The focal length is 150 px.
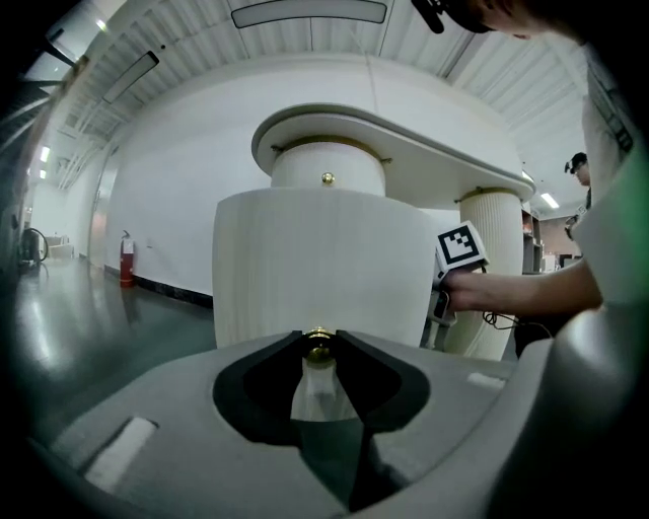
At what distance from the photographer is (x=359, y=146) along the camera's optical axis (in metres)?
0.336

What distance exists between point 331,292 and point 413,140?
0.443 m

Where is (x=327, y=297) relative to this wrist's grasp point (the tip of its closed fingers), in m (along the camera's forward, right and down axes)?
(0.009, -0.004, -0.021)

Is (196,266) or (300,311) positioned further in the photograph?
(196,266)

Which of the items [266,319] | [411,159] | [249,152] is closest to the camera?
[266,319]

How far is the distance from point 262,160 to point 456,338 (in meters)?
1.034

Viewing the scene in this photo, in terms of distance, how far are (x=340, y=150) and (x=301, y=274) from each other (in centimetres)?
34.4

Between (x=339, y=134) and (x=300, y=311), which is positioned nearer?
(x=300, y=311)

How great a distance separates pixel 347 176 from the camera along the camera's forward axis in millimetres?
329

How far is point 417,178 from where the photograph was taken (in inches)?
18.79

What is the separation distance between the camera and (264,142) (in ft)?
1.189

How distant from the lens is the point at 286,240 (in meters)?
0.118

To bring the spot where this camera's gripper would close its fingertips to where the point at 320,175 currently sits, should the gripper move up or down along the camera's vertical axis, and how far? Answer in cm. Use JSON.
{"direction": "up", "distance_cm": 23.8}

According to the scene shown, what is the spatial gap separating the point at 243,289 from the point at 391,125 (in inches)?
17.55

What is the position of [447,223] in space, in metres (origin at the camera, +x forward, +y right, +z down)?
(0.829, 0.822, -0.220)

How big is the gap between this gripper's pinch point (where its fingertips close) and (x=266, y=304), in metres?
0.056

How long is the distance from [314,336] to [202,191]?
1.235 meters

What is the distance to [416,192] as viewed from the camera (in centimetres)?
58.4

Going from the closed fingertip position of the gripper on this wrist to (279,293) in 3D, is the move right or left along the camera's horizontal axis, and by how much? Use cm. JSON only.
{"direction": "left", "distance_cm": 4.2}

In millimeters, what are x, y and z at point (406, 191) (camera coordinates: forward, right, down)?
(598, 370, -292)

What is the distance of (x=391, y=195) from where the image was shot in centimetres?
66.5

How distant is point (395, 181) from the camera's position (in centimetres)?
53.2

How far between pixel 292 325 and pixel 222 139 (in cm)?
139.2

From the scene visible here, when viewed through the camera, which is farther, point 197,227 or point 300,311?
point 197,227

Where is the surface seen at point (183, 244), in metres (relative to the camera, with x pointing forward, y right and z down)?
(0.860, -0.983, -0.086)

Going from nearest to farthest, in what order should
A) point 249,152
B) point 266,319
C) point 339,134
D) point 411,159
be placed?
1. point 266,319
2. point 339,134
3. point 411,159
4. point 249,152

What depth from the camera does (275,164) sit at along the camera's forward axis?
0.419 meters
